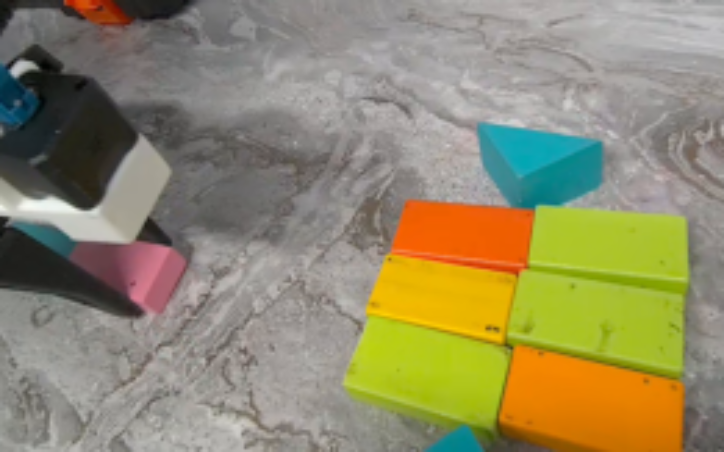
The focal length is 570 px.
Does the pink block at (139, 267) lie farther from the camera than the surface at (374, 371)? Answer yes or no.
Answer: yes
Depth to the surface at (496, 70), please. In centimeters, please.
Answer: 33.2
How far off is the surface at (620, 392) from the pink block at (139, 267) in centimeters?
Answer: 22.5
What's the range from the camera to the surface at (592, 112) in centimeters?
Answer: 29.3
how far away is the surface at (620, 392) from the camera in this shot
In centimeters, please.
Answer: 19.8
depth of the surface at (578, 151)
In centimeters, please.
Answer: 24.4
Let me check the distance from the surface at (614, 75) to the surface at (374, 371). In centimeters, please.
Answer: 20.4
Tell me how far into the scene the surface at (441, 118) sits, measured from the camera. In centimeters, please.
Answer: 32.0
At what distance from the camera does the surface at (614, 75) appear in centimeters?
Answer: 30.4
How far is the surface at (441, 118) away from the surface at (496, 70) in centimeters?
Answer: 4.7
